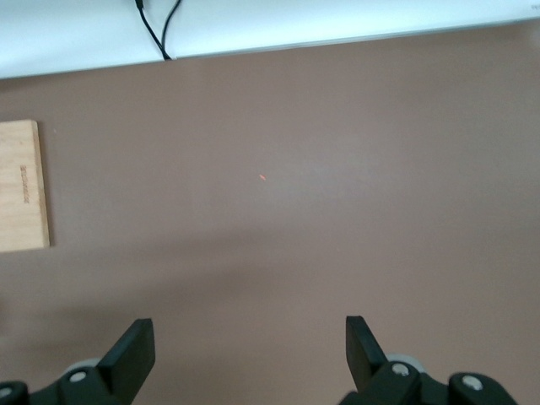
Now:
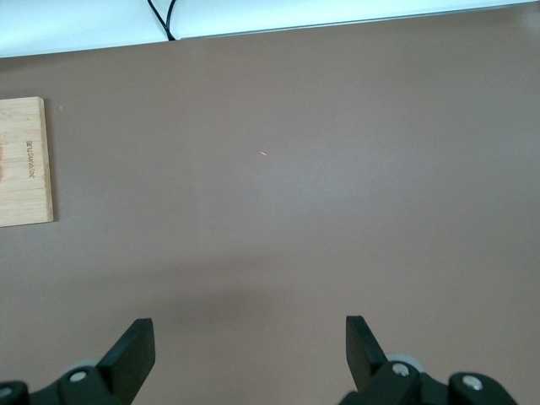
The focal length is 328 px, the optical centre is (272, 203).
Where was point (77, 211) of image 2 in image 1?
[73, 236]
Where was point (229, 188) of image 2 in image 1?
[228, 213]
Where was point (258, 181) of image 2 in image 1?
[257, 206]
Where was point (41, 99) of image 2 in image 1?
[35, 122]
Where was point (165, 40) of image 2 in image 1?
[161, 60]
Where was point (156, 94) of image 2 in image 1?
[152, 116]
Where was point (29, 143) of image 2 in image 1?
[23, 167]
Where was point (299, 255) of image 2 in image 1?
[300, 281]
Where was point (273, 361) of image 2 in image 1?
[273, 388]
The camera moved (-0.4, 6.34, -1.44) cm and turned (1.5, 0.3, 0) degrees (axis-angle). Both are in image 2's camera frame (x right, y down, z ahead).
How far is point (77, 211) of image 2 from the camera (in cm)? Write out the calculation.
In image 1: (73, 236)
Lens distortion: small
With the camera's turn undone = (73, 236) rotated by (-1.5, -0.3, 0) degrees = (70, 245)
Parallax in y = 245 - 211 = 34 px
Pixels from centre = 245 - 203 = 42 px
Depth = (focal length · move down - pixels from centre · move ahead) / parallax = (328 · 6.34 - 42 · (-1.44)) / 34 = (2079.52 - (-60.48)) / 34 = 2140 / 34 = 62.9 cm
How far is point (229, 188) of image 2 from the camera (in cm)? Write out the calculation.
In image 1: (228, 213)
Lens distortion: small
With the camera's turn undone = (228, 213) rotated by (-1.5, -0.3, 0) degrees = (226, 222)
Parallax in y = 222 - 188 = 34 px
Pixels from centre = 222 - 203 = 19 px
Depth = (focal length · move down - pixels from centre · move ahead) / parallax = (328 · 6.34 - 19 · (-1.44)) / 34 = (2079.52 - (-27.36)) / 34 = 2106.88 / 34 = 62.0 cm
